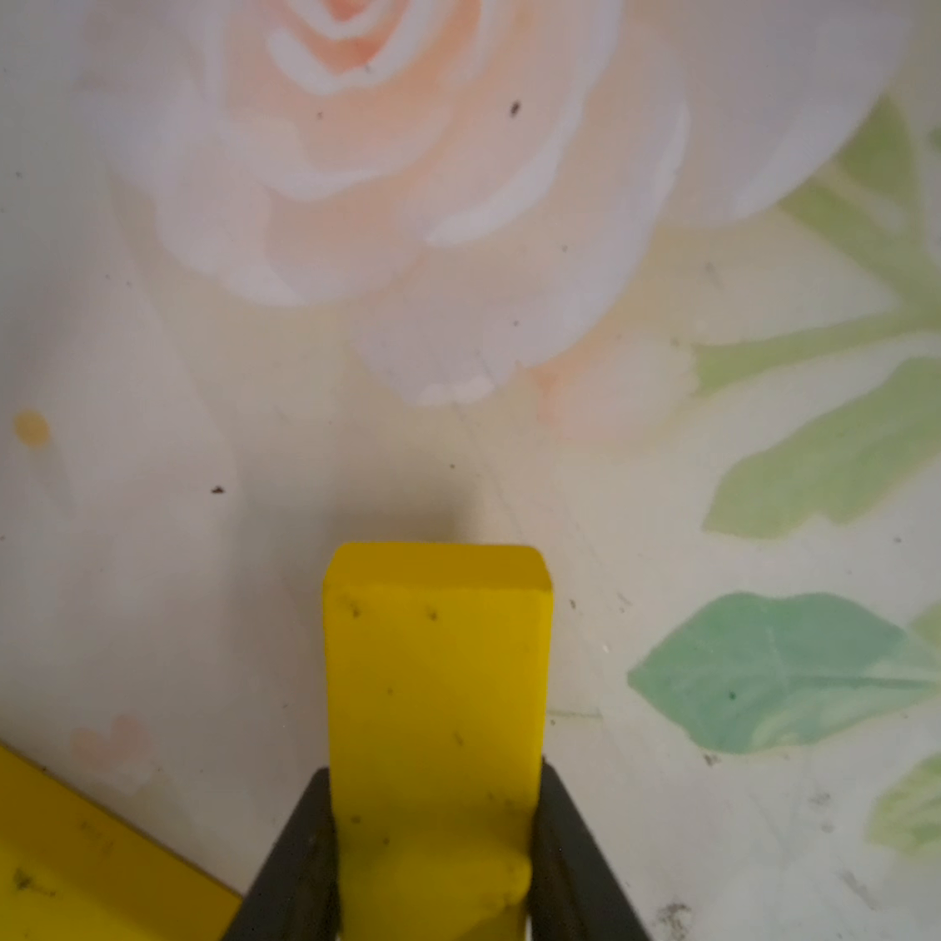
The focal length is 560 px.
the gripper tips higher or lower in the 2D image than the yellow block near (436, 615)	lower
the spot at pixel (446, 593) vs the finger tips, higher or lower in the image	higher
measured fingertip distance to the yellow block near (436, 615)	1.6 inches
